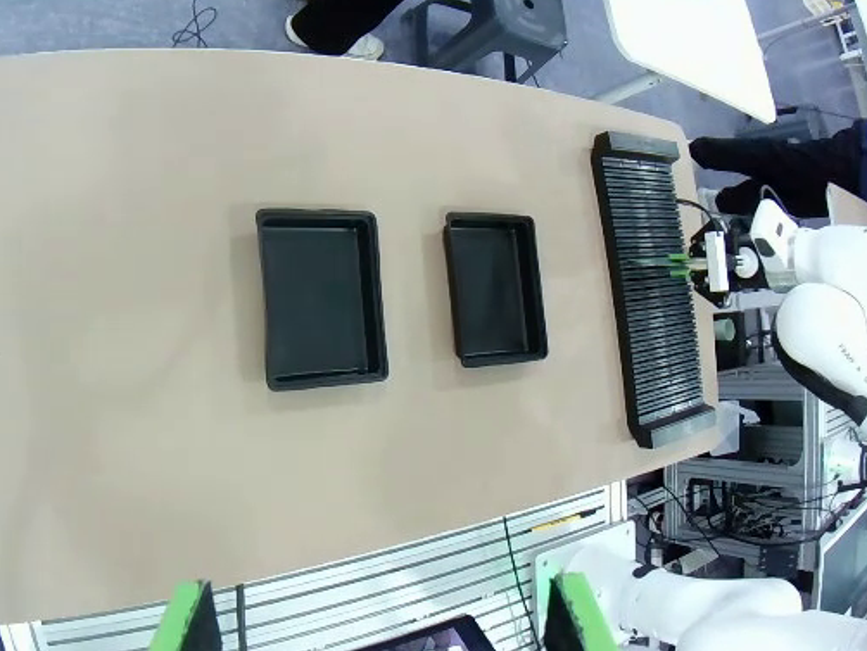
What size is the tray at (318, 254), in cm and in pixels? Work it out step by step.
Physical size: about 19.0 cm
Edges: (316, 211), (328, 385)
Size in pixels = sqrt((328 - 316)^2 + (385 - 211)^2) = 174 px
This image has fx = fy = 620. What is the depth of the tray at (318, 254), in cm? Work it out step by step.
Distance = focal length * physical size / size in pixels = 620 * 19.0 / 174 = 67.7 cm
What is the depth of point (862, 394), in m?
0.562
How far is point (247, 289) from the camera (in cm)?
64.4
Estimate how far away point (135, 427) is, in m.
0.596
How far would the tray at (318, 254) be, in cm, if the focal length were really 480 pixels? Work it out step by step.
Distance = focal length * physical size / size in pixels = 480 * 19.0 / 174 = 52.4 cm
